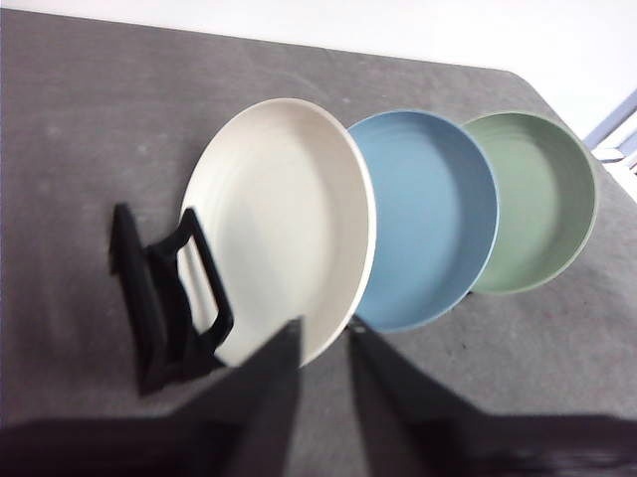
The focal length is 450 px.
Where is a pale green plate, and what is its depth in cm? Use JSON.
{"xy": [540, 163], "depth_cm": 47.9}
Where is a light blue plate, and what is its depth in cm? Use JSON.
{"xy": [432, 176], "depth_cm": 40.8}
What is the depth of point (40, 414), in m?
0.30
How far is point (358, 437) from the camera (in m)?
0.38
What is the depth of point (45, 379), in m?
0.32
